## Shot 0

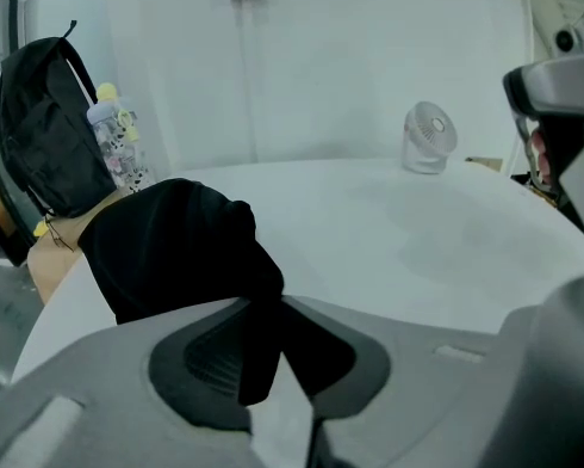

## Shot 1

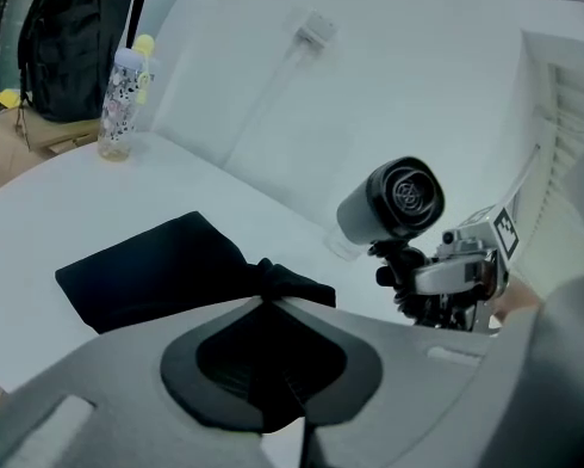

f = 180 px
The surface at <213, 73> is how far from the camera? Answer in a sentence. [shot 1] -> The depth is 34.4 centimetres.
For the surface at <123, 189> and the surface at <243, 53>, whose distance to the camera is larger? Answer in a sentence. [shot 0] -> My answer is the surface at <243, 53>.
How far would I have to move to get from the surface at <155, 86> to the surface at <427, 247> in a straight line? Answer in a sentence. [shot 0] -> I get 67.0 centimetres.
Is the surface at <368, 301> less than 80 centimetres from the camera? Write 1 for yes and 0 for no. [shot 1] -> 1
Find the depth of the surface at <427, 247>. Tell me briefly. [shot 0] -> Maybe 23.4 centimetres.
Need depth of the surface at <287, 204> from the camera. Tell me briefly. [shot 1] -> Roughly 67.6 centimetres from the viewpoint.
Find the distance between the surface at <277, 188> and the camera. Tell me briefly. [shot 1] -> Somewhere near 62.3 centimetres.
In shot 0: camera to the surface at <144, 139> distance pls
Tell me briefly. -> Looks like 35.4 centimetres.
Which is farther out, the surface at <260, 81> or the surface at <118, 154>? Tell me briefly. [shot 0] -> Probably the surface at <260, 81>.
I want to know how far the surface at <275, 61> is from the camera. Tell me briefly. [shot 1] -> Roughly 36.0 centimetres from the viewpoint.
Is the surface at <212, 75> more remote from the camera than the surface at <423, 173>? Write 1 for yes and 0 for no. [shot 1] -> 1
